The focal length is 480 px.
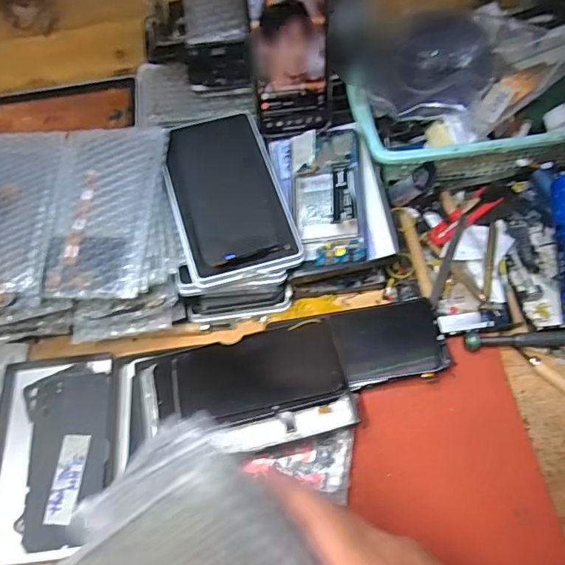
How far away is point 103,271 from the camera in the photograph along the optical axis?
1.320ft

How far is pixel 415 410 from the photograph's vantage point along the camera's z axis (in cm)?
40.7

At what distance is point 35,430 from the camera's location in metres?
0.441

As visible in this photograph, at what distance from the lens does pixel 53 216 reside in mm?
423

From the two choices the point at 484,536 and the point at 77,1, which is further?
the point at 77,1

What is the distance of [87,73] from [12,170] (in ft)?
0.587

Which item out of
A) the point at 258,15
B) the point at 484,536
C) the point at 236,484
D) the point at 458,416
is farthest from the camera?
the point at 258,15

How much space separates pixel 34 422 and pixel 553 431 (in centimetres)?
46.8

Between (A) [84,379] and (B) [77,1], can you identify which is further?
(B) [77,1]

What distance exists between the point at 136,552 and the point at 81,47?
51.0 centimetres

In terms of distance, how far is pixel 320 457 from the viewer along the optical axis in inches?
15.15

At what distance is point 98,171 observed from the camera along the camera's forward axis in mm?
449

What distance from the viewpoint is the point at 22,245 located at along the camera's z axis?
1.308 ft

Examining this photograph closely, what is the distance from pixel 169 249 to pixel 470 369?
29.1 centimetres

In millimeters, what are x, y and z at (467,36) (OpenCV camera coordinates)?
(183, -239, 497)

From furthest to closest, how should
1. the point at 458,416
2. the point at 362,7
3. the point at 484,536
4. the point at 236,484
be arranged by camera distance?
1. the point at 362,7
2. the point at 458,416
3. the point at 484,536
4. the point at 236,484

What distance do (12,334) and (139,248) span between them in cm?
15.1

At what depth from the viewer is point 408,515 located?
360mm

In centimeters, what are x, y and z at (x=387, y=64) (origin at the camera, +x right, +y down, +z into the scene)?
(10.8, -21.8, 51.3)

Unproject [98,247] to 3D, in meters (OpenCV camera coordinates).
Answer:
(-0.153, -0.027, 0.412)

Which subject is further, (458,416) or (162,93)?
(162,93)

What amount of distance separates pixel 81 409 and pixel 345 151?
359mm

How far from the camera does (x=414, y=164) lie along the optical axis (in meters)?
0.482
